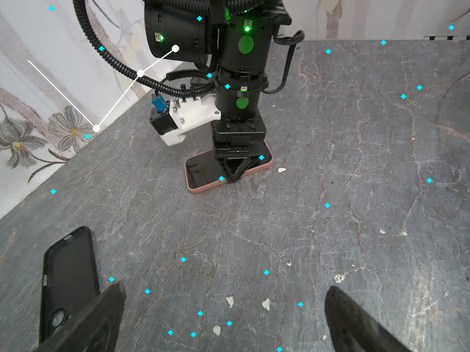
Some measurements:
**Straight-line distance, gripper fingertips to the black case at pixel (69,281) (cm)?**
31.6 centimeters

